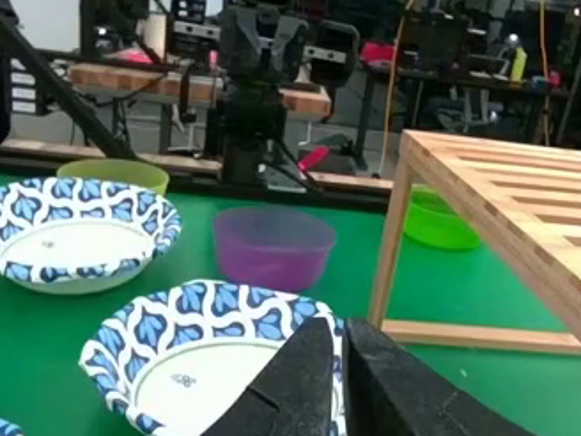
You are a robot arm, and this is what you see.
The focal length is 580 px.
Query: The spot at (454,22) farther than the spot at (500,367) by in cm? Round it.
Result: 266
Query: which one closer to camera, the spot at (346,252) or the spot at (426,435)?
Result: spot at (426,435)
Query: Estimate how far from the lens the spot at (447,25) is. In cm, please. Round it.
Result: 311
